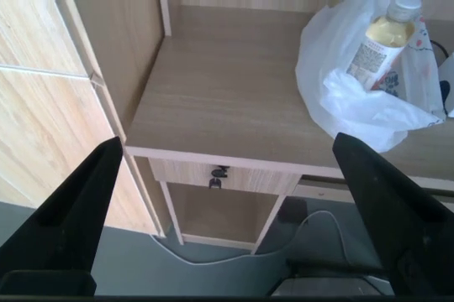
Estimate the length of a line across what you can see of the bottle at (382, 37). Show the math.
Physical span: about 6.4 cm
Edge pixels: (368, 28), (402, 50)
Apparent span = sqrt((402 - 368)^2 + (50 - 28)^2) = 40 px
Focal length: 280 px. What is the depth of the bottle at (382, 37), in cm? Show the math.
Distance from the camera = focal length * physical span / apparent span = 280 * 6.4 / 40 = 44.8 cm
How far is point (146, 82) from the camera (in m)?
0.61
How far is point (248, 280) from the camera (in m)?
1.01
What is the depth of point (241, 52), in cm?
62.1
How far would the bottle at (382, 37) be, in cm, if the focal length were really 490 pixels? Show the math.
Distance from the camera = focal length * physical span / apparent span = 490 * 6.4 / 40 = 78.4 cm
